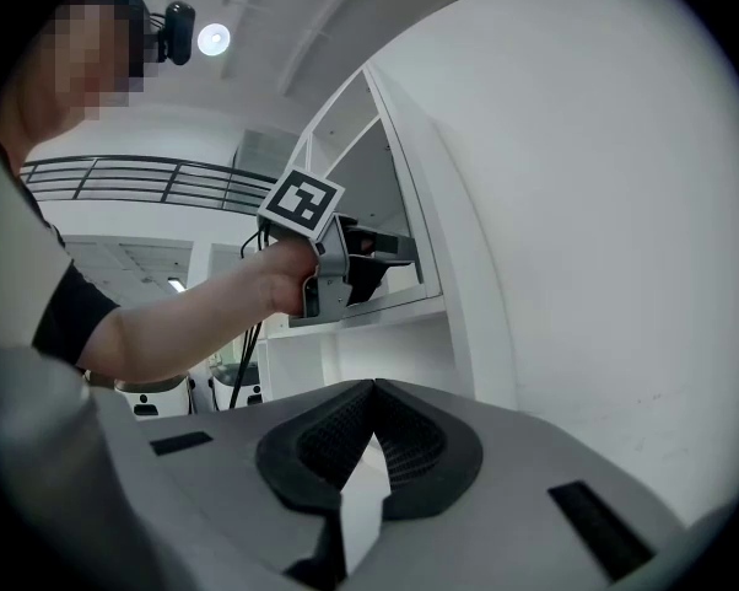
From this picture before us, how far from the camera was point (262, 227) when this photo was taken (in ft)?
0.588

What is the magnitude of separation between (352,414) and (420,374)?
0.446 metres

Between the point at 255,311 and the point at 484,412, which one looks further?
the point at 255,311

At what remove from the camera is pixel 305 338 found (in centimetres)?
75.4

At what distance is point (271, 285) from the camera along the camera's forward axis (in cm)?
17.4

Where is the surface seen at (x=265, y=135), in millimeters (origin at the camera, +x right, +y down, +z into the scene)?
(-1996, -2994, 2565)

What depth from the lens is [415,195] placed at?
0.613 feet

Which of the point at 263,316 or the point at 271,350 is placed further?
the point at 271,350

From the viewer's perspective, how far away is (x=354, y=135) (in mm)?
509

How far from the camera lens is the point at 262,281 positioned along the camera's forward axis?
0.557 ft

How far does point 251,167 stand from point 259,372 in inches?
149.44

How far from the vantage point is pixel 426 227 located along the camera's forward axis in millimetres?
178

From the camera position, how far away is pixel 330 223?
168 millimetres

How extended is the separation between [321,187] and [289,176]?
35 mm

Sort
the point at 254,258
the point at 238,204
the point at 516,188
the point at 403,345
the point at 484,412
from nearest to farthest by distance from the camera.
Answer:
the point at 484,412 < the point at 254,258 < the point at 516,188 < the point at 403,345 < the point at 238,204

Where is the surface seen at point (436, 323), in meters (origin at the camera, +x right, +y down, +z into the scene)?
(0.169, 0.073, 0.452)

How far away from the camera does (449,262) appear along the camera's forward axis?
160mm

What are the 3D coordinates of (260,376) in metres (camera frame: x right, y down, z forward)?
(-0.538, 0.404, 0.812)

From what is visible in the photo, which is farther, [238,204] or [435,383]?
[238,204]

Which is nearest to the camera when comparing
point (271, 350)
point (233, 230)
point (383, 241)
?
point (383, 241)

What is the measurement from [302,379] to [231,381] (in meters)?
0.830

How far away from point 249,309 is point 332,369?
779 mm

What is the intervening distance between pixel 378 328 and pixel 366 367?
16.8 centimetres
